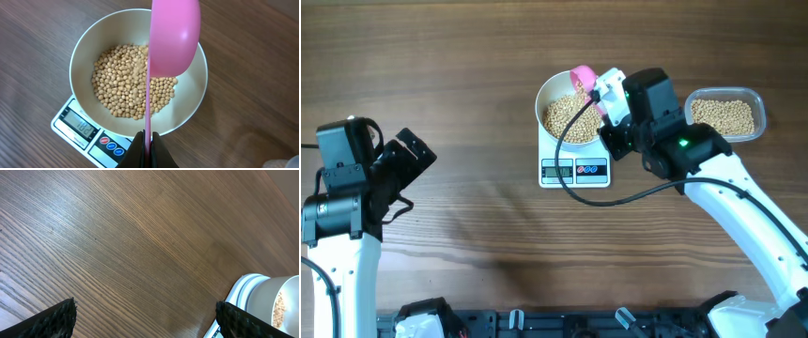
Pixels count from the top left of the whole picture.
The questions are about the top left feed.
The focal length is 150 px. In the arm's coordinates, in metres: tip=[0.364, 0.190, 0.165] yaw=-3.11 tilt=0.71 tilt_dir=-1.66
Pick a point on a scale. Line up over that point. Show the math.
Scale: at (82, 123)
Going straight down, the gripper lands at: (138, 131)
Error right in the image: about -0.092 m
Error up in the image: about 0.012 m
Image right, in the arm's axes = (cos(yaw), sin(yaw)) = (cos(-3.11), sin(-3.11)) = (-1.000, -0.032)
Image up, in the arm's axes = (-sin(yaw), cos(yaw)) = (0.032, -1.000)
Move = error right * image right + error up * image up = -0.092 * (-1.000, -0.032) + 0.012 * (0.032, -1.000) = (0.092, -0.009) m
Target = tip + move = (0.364, 0.190) + (0.092, -0.009) = (0.456, 0.181) m
Distance to move = sqrt(0.092^2 + (-0.009)^2) = 0.092 m
Already lined up (within 0.02 m)? 0.092 >= 0.02, so no
